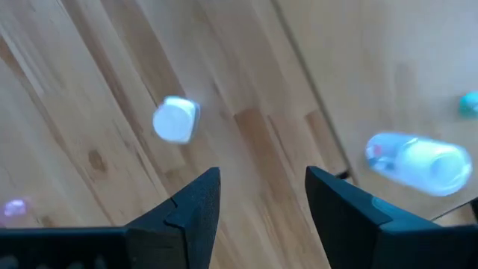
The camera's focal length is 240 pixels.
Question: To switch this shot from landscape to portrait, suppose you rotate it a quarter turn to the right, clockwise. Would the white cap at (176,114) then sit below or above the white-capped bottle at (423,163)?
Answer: above

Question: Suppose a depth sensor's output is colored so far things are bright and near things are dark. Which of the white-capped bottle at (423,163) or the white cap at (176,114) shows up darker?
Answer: the white-capped bottle

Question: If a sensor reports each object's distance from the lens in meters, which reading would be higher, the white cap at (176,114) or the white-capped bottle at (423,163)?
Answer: the white cap

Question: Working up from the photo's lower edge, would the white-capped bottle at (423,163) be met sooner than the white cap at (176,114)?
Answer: yes

